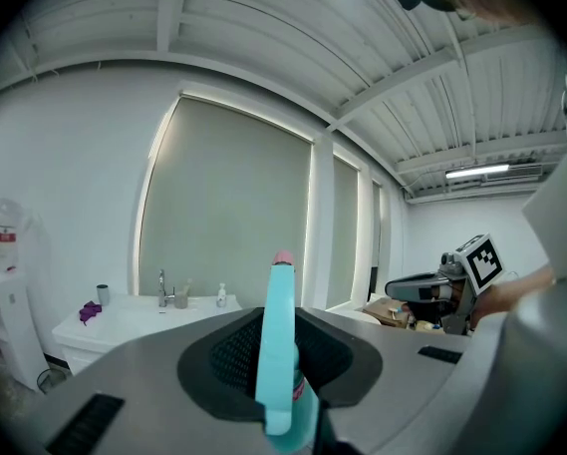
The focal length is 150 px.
range to the spot at (245,170) (feet):
4
range to the spot at (417,247) (feet):
9
range to the spot at (290,226) (feet):
5
range to the spot at (317,137) (feet):
5
range to the spot at (263,277) (feet):
4
range to the spot at (161,172) (feet):
3
